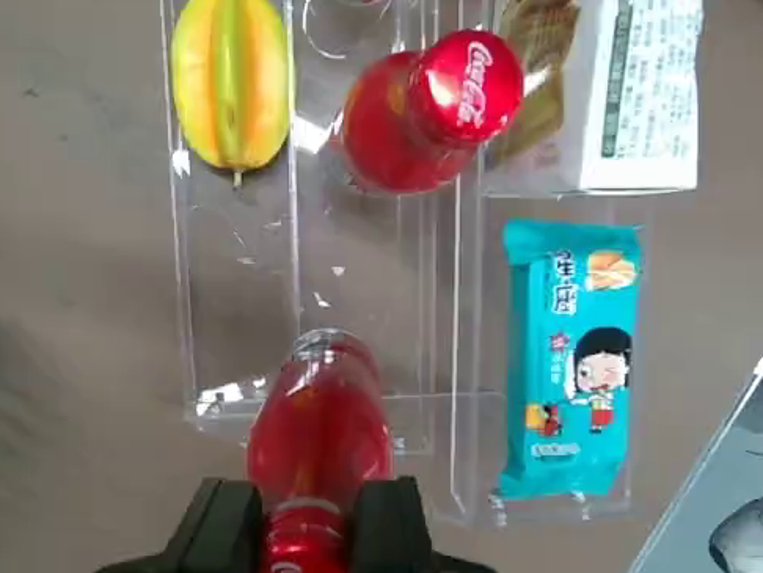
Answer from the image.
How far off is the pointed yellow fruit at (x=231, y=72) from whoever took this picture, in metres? About 0.330m.
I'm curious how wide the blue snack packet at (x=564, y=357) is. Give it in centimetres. Just about 5.1cm.
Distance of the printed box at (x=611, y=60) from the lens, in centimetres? Its depth is about 16.8cm.
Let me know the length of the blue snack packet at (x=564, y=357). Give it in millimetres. It comes to about 117mm.
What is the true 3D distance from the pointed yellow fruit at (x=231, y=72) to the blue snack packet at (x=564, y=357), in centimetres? Best guess: 22.9cm.
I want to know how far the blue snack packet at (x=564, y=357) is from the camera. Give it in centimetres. Approximately 24.7cm.
